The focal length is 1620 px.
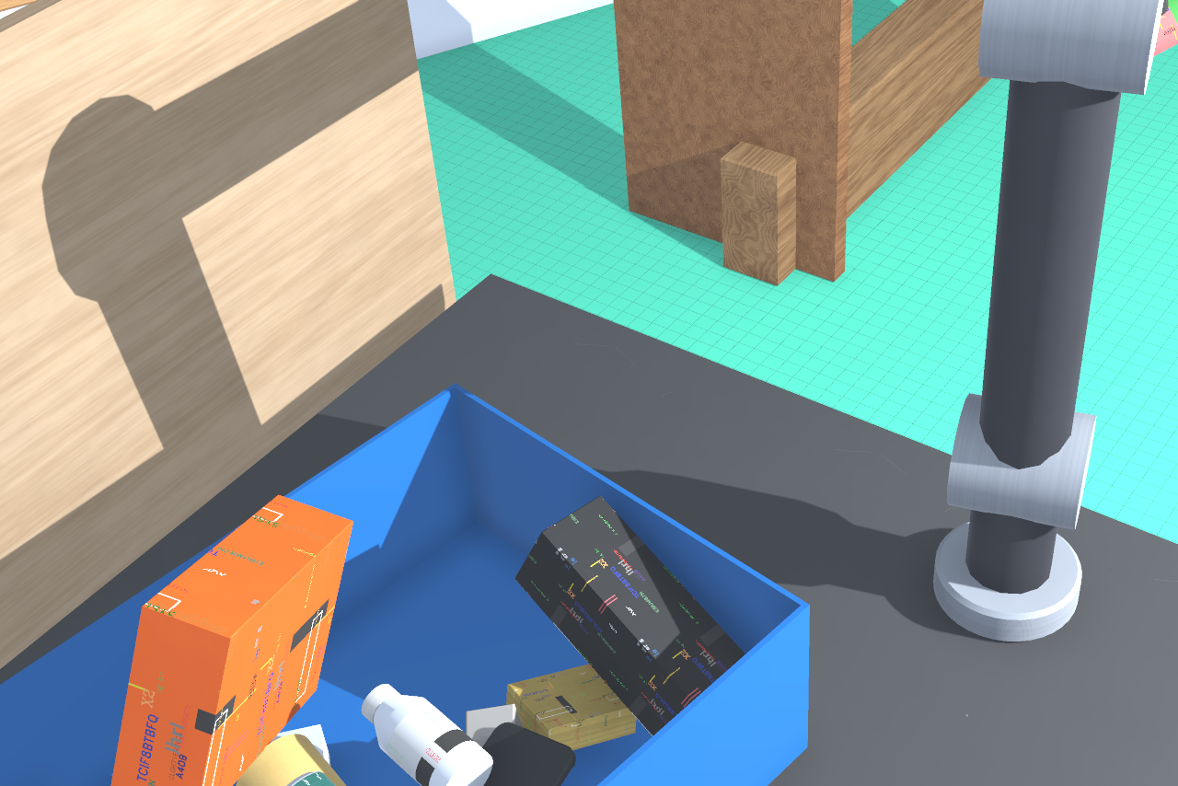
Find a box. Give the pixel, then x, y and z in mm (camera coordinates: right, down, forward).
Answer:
[626,613], at (29, 170, 1246)

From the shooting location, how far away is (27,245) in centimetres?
139.7

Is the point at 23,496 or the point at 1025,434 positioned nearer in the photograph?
the point at 1025,434

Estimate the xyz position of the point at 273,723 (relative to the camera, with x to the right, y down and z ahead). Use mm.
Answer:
(-239, 250, 1223)

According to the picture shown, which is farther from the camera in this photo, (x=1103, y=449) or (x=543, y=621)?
(x=1103, y=449)

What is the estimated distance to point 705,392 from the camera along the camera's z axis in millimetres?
1652

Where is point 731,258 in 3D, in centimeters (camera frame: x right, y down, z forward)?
(25.1, -23.8, 285.0)

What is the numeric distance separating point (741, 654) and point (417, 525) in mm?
354

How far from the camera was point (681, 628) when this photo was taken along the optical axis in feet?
4.119

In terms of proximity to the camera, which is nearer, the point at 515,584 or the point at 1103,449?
the point at 515,584

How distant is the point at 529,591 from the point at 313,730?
0.206 meters

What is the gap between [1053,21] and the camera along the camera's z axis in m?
0.987

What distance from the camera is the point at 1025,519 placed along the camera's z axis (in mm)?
1310

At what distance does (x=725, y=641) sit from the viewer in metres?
1.262

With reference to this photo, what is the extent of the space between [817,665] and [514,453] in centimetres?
31.6

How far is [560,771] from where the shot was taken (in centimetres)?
118.5

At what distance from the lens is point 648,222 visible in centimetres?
300.6

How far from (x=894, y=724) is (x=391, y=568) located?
1.530 ft
